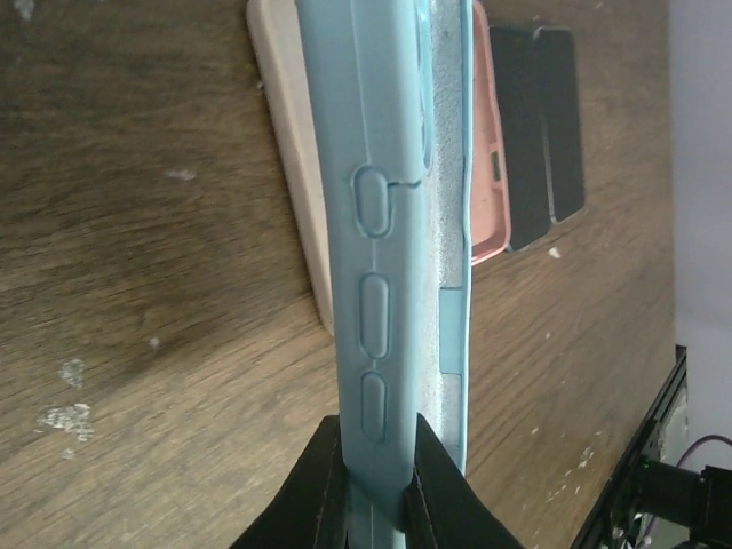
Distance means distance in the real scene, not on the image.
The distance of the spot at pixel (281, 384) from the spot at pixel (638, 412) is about 561 mm.
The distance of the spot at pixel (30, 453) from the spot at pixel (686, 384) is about 922 mm.
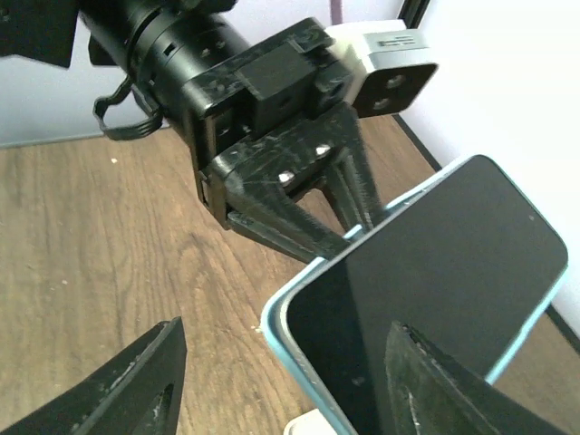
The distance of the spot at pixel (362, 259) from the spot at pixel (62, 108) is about 577 mm.
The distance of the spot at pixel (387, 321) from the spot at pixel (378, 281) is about 15 mm.
